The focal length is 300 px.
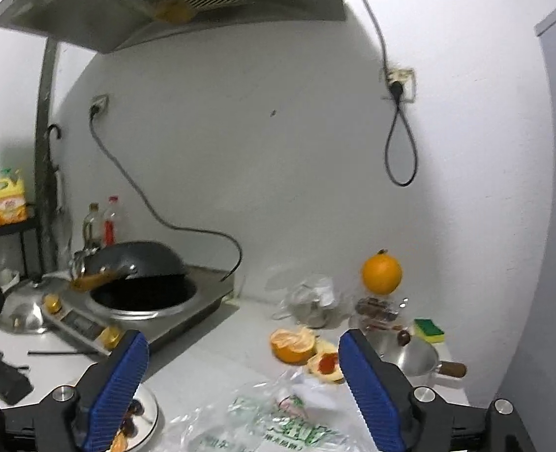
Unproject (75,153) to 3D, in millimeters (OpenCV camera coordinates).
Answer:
(-797, -311, 994)

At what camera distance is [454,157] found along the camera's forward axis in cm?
68.2

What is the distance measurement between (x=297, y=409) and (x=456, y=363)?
0.33m

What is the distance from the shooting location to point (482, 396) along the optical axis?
28.12 inches

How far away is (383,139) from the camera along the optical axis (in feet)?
2.39

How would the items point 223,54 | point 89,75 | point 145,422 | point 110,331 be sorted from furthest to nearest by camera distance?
point 89,75
point 223,54
point 110,331
point 145,422

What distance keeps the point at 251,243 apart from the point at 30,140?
3.587ft

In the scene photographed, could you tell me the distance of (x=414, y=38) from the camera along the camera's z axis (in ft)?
2.15

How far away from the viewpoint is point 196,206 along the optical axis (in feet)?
2.90

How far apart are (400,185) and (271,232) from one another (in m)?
0.37

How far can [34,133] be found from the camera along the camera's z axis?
3.054 ft

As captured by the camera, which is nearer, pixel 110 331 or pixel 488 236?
pixel 110 331

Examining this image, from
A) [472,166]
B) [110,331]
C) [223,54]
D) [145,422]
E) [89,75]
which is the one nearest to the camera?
[145,422]

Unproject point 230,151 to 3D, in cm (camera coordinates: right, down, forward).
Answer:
(-13.1, -21.2, 83.5)

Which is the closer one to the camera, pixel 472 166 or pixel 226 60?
pixel 472 166

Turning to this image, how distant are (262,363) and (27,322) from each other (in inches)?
23.87

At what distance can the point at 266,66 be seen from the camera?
774 millimetres

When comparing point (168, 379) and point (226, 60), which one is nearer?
point (168, 379)

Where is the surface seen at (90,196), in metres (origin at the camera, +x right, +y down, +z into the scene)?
(-0.707, -0.127, 0.995)

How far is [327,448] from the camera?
0.35 m

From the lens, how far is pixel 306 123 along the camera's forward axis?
77.1cm

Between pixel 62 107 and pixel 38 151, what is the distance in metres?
0.22

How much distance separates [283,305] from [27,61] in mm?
1497
